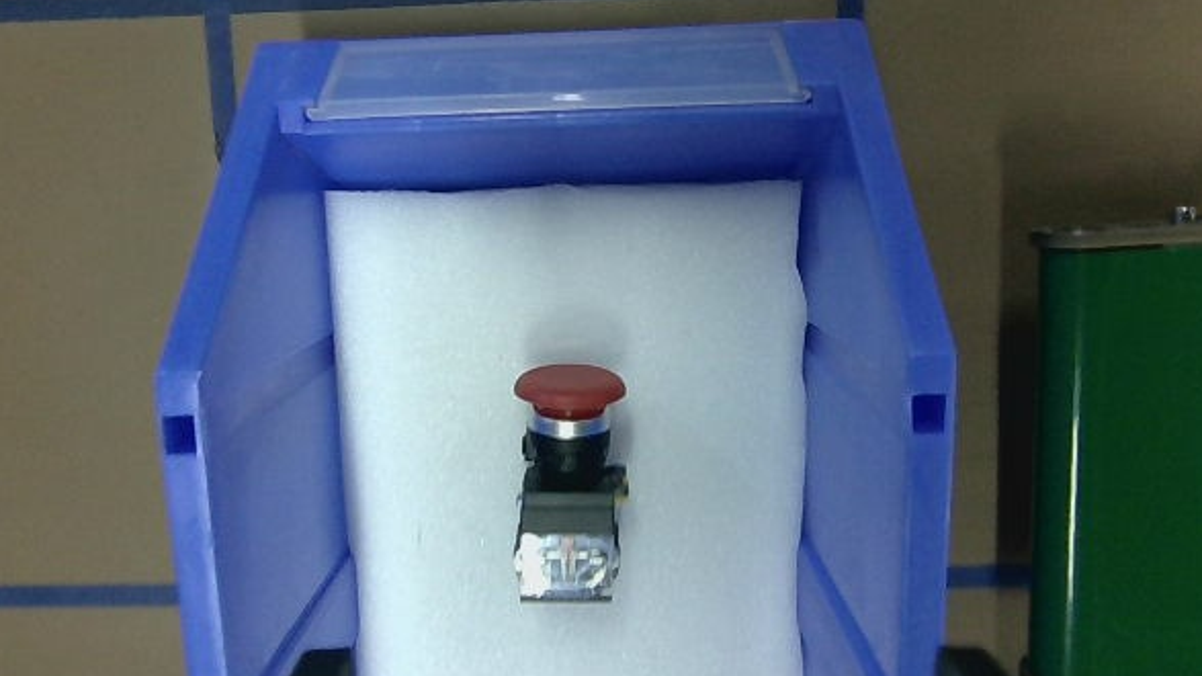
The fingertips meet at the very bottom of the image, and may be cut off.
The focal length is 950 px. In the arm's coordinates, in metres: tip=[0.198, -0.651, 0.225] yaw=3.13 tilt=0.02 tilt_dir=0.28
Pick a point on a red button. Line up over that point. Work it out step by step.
Red button: pixel (566, 392)
Where the gripper would land: (627, 418)
Error right in the picture ≈ -0.021 m
Error up in the picture ≈ 0.017 m
Picture right, in the arm's axes = (cos(yaw), sin(yaw)) = (cos(3.13), sin(3.13)) = (-1.000, 0.012)
Picture up, in the arm's axes = (-sin(yaw), cos(yaw)) = (-0.012, -1.000)
Move = error right · picture right + error up · picture up = -0.021 · (-1.000, 0.012) + 0.017 · (-0.012, -1.000) = (0.021, -0.017) m
Target = tip + move = (0.198, -0.651) + (0.021, -0.017) = (0.219, -0.668) m
Distance to move = √(0.021² + (-0.017)²) = 0.027 m
Lined up before the move (within 0.02 m)? 0.027 ≥ 0.02, so no
